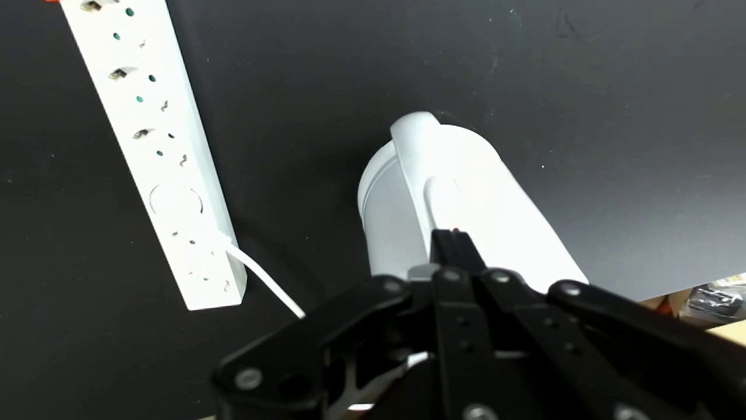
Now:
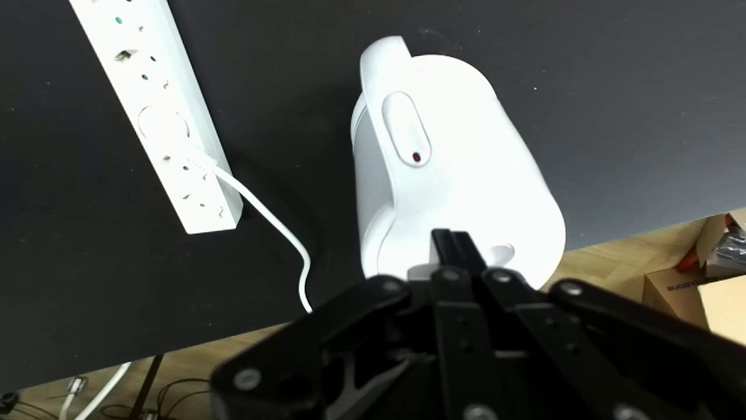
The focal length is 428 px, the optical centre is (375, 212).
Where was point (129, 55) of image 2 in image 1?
[147, 132]
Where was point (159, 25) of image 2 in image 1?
[181, 103]
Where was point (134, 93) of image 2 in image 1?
[148, 168]
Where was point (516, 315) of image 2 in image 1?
on the gripper
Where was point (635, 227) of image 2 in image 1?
[636, 294]
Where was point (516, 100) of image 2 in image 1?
[526, 176]
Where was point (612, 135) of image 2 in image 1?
[615, 208]
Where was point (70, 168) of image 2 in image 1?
[64, 241]
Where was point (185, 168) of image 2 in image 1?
[192, 242]
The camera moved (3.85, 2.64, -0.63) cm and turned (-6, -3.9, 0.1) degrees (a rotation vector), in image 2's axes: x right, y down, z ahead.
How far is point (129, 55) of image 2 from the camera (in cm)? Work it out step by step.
In image 1: (147, 132)
Lens distortion: small
Corrected for the turn = (147, 132) rotated by (6, 3.9, -0.1) degrees = (178, 88)
Parallax in x = 178 - 129 = 49 px
Pixels from centre = 178 - 375 = -197 px
Depth = (focal length * move right - pixels from centre * move ahead) / parallax = (428 * 3.85 - (-197) * (-0.63)) / 49 = (1647.8 - 124.11) / 49 = 1523.69 / 49 = 31.1 cm
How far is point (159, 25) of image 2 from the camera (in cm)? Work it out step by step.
In image 1: (181, 103)
Lens distortion: small
Corrected for the turn = (181, 103) rotated by (6, 3.9, -0.1) degrees = (209, 58)
Parallax in x = 209 - 159 = 50 px
Pixels from centre = 209 - 375 = -166 px
Depth = (focal length * move right - pixels from centre * move ahead) / parallax = (428 * 3.85 - (-166) * (-0.63)) / 50 = (1647.8 - 104.58) / 50 = 1543.22 / 50 = 30.9 cm
